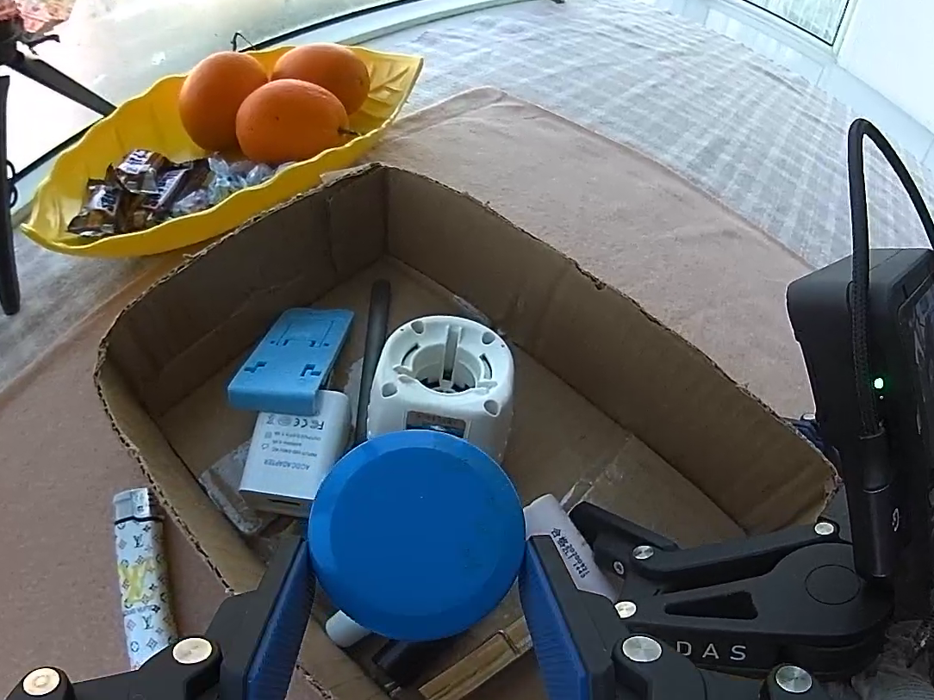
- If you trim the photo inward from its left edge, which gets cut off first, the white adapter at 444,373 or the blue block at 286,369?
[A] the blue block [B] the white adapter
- [A] the blue block
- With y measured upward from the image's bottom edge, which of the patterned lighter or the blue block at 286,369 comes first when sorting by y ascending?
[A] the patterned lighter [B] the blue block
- [A] the patterned lighter
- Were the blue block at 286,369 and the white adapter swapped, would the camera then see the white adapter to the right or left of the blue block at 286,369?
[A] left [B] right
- [A] left
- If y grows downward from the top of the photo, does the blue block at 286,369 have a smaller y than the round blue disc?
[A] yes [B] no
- [A] yes
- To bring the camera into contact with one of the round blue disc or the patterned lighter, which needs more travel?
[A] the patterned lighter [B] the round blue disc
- [A] the patterned lighter
